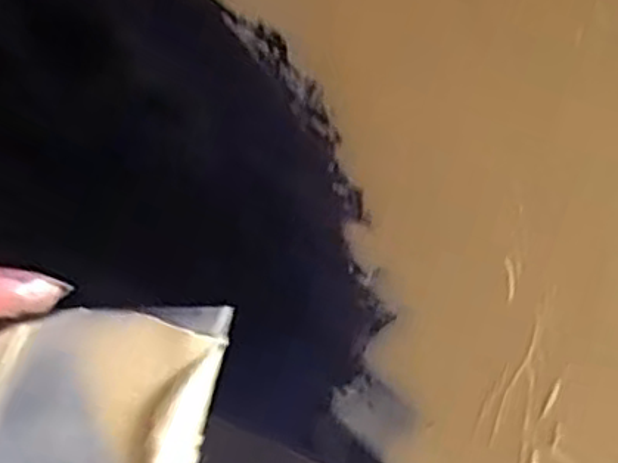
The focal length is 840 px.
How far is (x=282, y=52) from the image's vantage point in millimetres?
304

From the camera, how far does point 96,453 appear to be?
0.233 m

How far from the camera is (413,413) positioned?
37.4 cm

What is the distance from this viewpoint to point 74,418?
0.240m

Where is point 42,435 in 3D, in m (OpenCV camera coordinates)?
(-0.069, 0.056, 0.242)

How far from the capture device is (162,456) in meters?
0.222

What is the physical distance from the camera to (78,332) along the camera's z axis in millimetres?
249

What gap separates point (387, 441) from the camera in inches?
15.51

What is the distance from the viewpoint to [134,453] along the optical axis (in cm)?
22.6

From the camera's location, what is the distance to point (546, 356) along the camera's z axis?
0.991 ft
